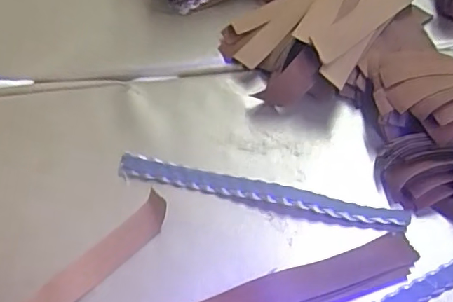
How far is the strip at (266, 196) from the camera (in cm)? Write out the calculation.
Opposite edges: (119, 164), (410, 223)
Real size ≈ 17.5 cm
Size in pixels = √((410 − 119)² + (223 − 164)²) = 297 px
Focal length ≈ 530 px
Distance from the camera = focal length × real size / size in pixels = 530 × 17.5 / 297 = 31.2 cm
